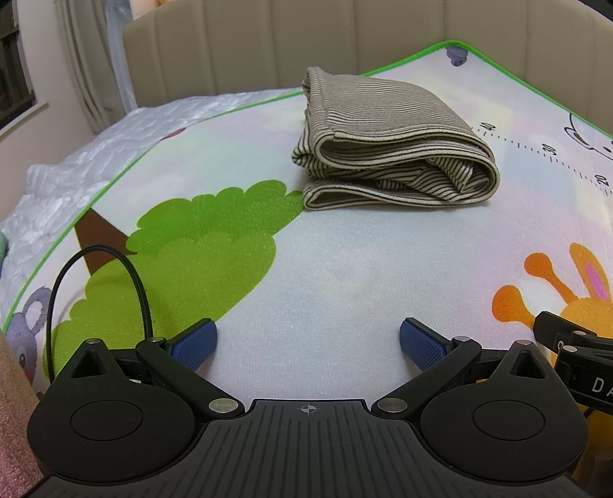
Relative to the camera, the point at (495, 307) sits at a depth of 148 mm.
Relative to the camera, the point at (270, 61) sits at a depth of 549 mm.
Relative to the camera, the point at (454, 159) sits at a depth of 189 mm.
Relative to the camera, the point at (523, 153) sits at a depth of 266 mm.
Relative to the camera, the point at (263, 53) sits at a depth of 537 mm.
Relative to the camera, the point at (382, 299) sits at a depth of 165 mm.
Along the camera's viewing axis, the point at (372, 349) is 144 mm out.
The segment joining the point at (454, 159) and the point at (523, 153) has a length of 185 mm.
